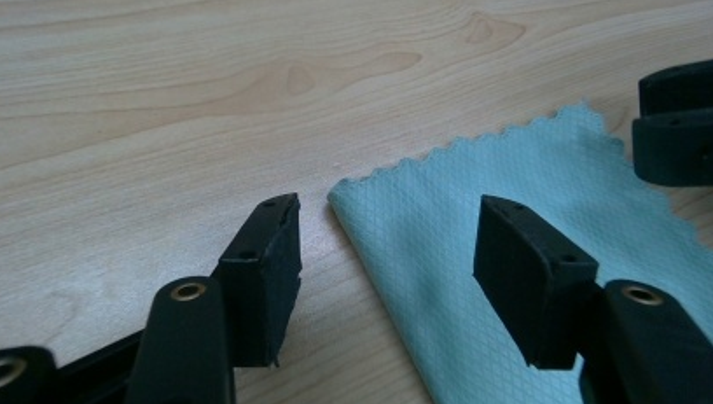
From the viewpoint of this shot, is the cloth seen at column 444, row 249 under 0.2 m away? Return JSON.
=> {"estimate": true}
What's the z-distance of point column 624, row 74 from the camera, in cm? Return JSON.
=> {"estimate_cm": 19.4}
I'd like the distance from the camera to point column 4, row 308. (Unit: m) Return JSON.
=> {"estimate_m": 0.100}
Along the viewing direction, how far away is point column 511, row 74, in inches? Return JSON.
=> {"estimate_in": 7.0}
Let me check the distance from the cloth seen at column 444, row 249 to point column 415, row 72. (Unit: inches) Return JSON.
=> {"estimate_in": 3.3}
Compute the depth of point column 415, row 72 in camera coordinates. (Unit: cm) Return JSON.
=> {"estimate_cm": 16.8}
